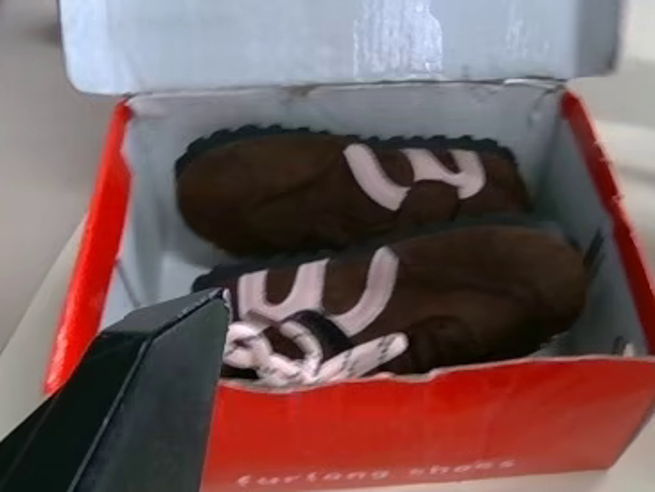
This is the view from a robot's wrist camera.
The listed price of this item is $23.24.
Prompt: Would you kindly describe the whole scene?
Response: An open red cardboard box with a pale interior holds a pair of dark brown shoes with pale pink stripes. The shoes lie on their sides, and pale laces are visible on the nearer one. A dark gripper part reaches in from the lower left, and the background is pale and blurry.

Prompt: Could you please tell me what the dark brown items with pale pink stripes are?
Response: A pair of shoes

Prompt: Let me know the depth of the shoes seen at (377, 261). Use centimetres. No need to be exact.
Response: 27 cm

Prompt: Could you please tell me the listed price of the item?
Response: $23.24

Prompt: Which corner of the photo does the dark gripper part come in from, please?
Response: The bottom left corner

